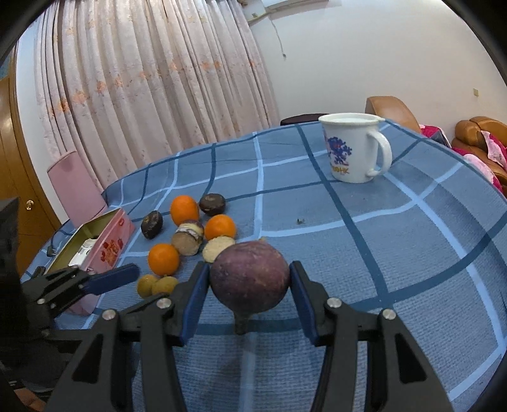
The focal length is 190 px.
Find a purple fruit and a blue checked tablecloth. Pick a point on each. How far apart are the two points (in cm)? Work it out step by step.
Purple fruit: pixel (250, 282), depth ~ 9.5 cm
Blue checked tablecloth: pixel (396, 269), depth ~ 12.4 cm
Difference in the image plane ~ 12.5 cm
Depth difference = 12.4 - 9.5 = 2.9 cm
Distance = sqrt(difference in the image plane**2 + depth difference**2) = sqrt(12.5**2 + 2.9**2) = 12.8 cm
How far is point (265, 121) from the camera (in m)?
2.167
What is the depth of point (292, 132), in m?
0.394
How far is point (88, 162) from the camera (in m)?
0.830
